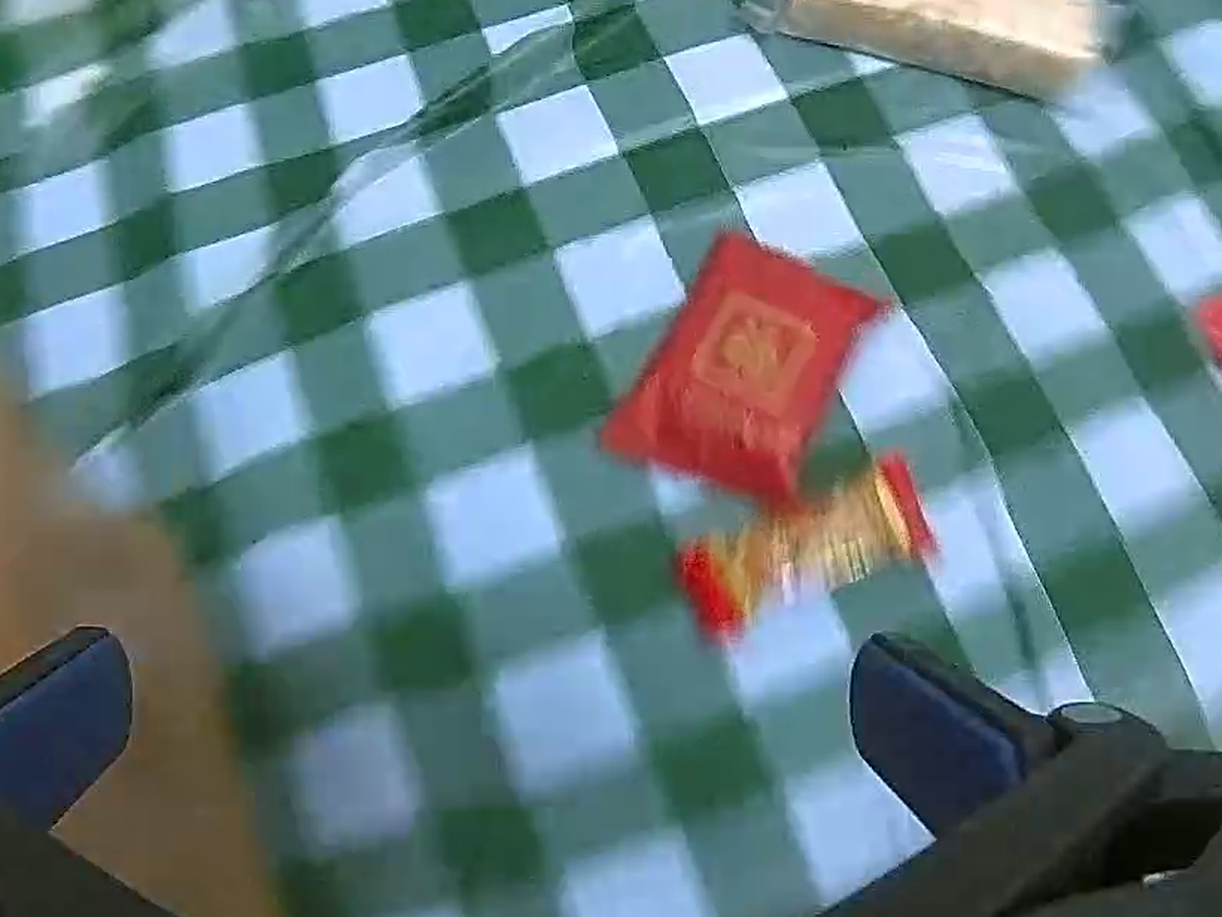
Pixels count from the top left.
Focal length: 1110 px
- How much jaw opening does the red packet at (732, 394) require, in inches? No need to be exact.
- around 2 in
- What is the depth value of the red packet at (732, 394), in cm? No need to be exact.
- around 30 cm
